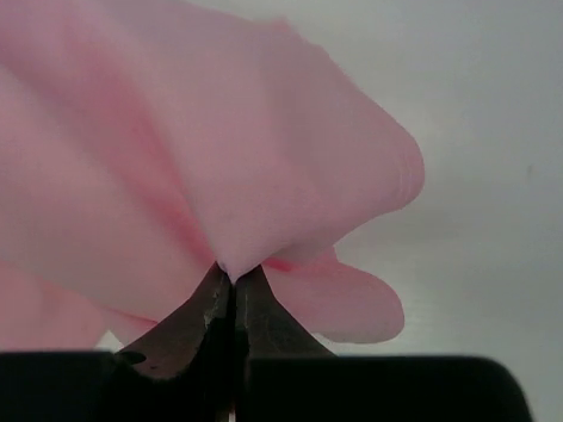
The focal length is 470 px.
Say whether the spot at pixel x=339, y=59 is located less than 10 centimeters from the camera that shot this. No
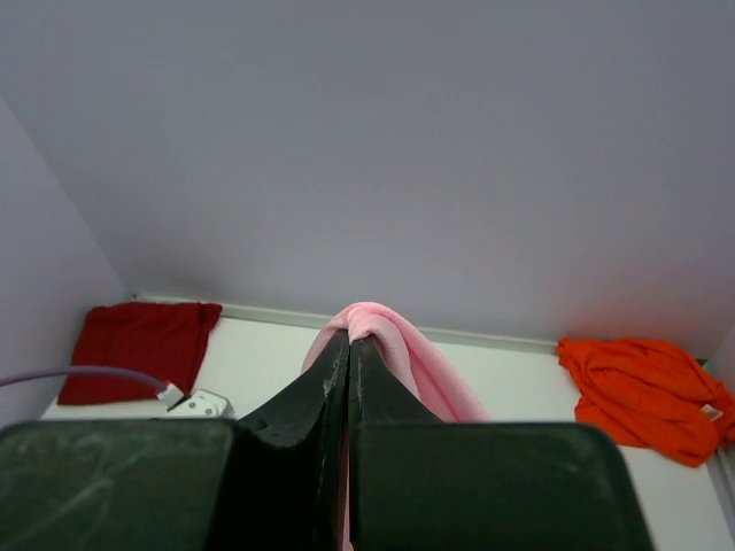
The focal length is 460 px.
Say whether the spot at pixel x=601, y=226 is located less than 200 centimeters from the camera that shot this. Yes
